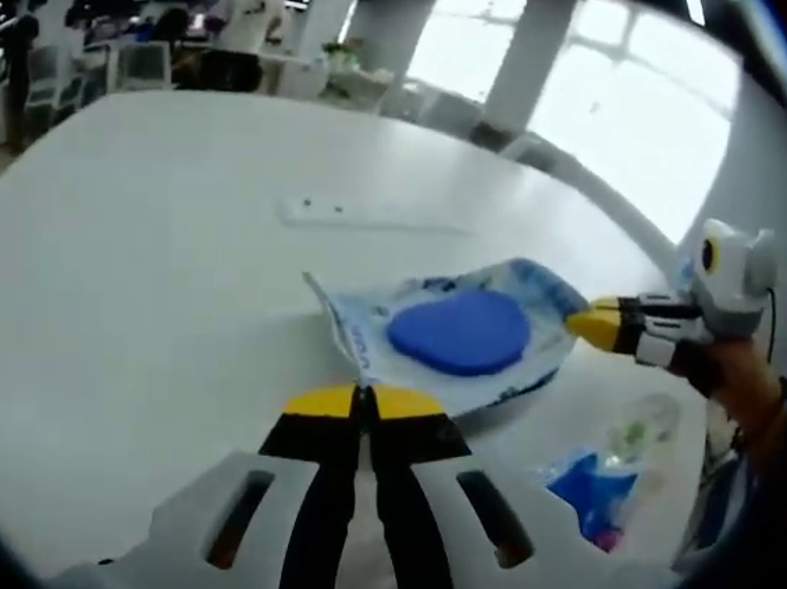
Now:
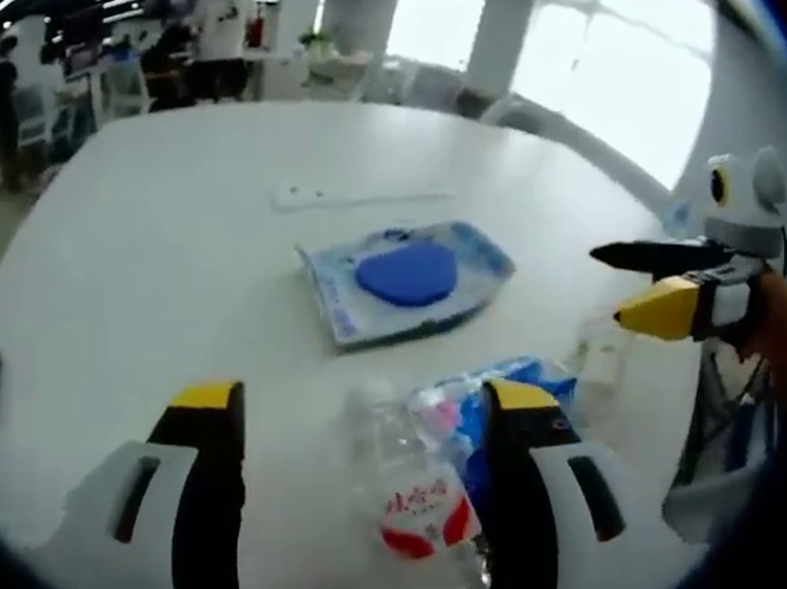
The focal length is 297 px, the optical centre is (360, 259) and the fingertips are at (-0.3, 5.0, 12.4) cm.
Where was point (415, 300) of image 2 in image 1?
[478, 366]
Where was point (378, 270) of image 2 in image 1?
[421, 326]
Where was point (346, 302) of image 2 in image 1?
[380, 365]
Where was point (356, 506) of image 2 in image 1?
out of view
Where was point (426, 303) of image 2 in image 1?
[493, 370]
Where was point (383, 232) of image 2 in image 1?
[421, 281]
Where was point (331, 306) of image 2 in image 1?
[360, 366]
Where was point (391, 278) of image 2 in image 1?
[440, 337]
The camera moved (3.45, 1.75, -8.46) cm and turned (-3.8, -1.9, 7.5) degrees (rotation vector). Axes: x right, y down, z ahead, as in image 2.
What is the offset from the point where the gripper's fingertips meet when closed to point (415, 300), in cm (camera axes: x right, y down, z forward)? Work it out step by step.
In image 1: (478, 366)
Lens distortion: too large to triangulate
Estimated depth: about 25.4 cm
Right of the camera = (x - centre x) * depth / focal length = (415 - 360) * 25.4 / 297 = 4.7 cm
Down from the camera = (y - centre y) * depth / focal length = (300 - 259) * 25.4 / 297 = 3.5 cm
Offset = (right, down, depth) - fingertips = (4.7, 3.5, 25.4) - (-0.3, 5.0, 12.4) = (5.0, -1.5, 13.0) cm
Between the fingers? no
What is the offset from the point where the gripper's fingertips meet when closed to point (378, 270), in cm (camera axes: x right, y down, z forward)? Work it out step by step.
In image 1: (421, 326)
Lens distortion: small
Without the rotation = (421, 326) rotated by (3.8, 1.9, -7.5) degrees = (437, 297)
Disparity in x = 437 - 378 = 59 px
Pixels from centre = 437 - 360 = 77 px
Depth = (focal length * move right - pixels from centre * move ahead) / disparity = (297 * 3.45 - 77 * (-8.46)) / 59 = (1024.65 - (-651.42)) / 59 = 1676.07 / 59 = 28.4 cm
Right of the camera = (x - centre x) * depth / focal length = (378 - 360) * 28.4 / 297 = 1.7 cm
Down from the camera = (y - centre y) * depth / focal length = (270 - 259) * 28.4 / 297 = 1.1 cm
Offset = (right, down, depth) - fingertips = (1.7, 1.1, 28.4) - (-0.3, 5.0, 12.4) = (2.0, -3.9, 16.0) cm
Between the fingers? no
